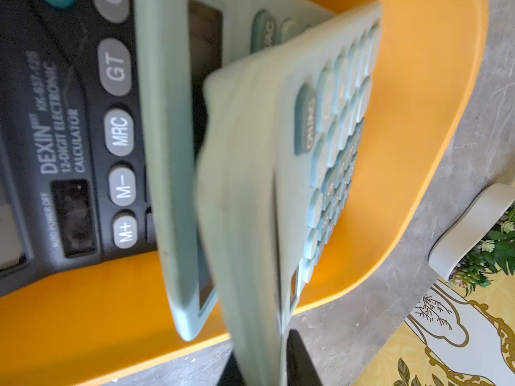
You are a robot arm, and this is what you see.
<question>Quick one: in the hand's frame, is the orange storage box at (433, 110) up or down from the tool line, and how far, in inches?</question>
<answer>Up: 2.9 in</answer>
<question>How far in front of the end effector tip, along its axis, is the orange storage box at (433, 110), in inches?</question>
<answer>Approximately 3.2 in</answer>
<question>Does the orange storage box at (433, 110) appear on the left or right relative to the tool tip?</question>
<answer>Right</answer>
